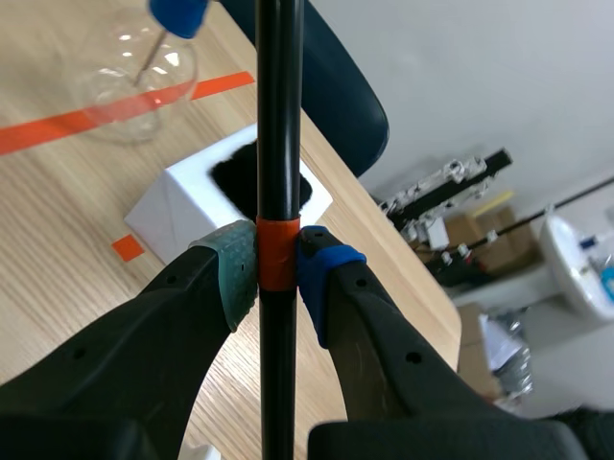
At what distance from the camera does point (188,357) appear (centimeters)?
It's roughly 8.8 cm from the lens.
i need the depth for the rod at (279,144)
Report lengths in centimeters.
Roughly 10.8 cm.
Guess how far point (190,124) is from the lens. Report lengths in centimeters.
It's 41.9 cm away.
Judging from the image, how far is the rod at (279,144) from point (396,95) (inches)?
63.3 in
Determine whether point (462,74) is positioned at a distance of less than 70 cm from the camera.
No.
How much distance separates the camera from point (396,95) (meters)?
It's roughly 1.579 m from the lens.
